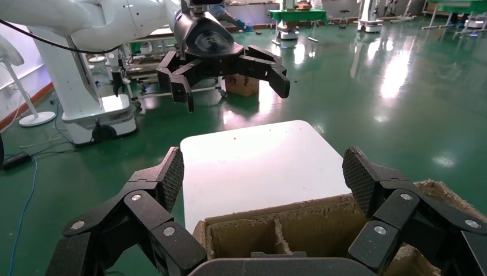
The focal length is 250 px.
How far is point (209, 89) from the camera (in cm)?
319.7
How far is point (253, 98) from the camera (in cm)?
305.5
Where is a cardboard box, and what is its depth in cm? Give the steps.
Pixel: (242, 85)
Edge pixels: (225, 81), (258, 89)
Size in pixels = √((258 − 225)² + (89 − 81)²) = 34 px
True size ≈ 43.3 cm
Distance = focal length × true size ÷ size in pixels = 250 × 43.3 ÷ 34 = 318.4 cm
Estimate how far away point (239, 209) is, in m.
0.737
